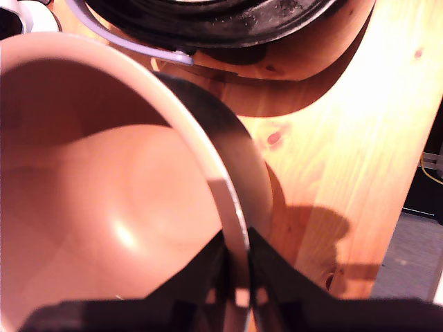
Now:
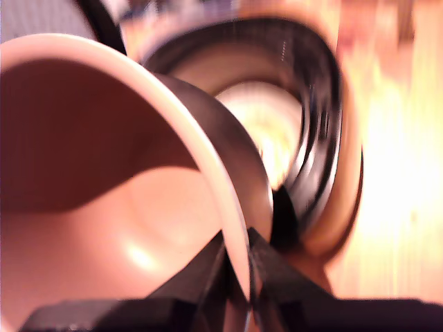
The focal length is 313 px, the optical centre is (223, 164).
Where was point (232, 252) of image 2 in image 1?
moved
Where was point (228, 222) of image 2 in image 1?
moved
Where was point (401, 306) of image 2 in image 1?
on the gripper
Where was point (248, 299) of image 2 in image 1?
moved
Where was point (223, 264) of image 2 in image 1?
on the gripper
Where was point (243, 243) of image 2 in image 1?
moved
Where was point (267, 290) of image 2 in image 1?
on the gripper
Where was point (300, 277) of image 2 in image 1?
on the gripper
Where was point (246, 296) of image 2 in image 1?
moved
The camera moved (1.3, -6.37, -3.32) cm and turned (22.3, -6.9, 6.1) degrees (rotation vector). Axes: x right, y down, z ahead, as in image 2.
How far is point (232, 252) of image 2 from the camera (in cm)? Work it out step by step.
Match in image 1: it moved, so can't triangulate
Estimated depth ≈ 10.4 cm
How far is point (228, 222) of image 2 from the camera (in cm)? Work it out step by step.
Match in image 1: it moved, so can't triangulate
Estimated depth ≈ 10.2 cm
